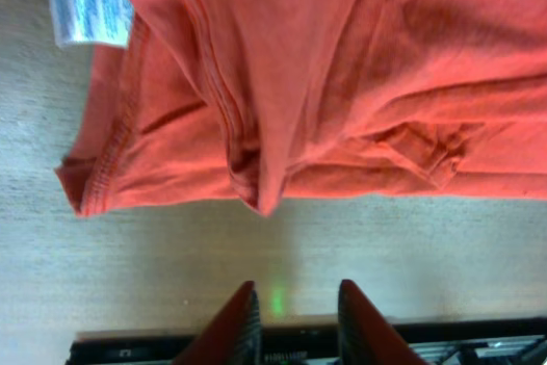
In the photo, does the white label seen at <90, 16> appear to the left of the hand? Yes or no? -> yes
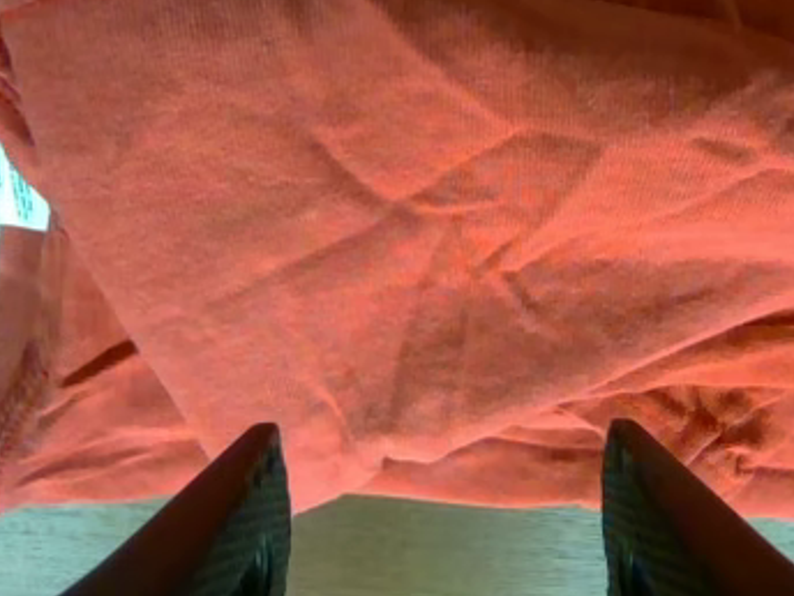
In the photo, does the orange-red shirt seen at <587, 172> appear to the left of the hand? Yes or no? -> no
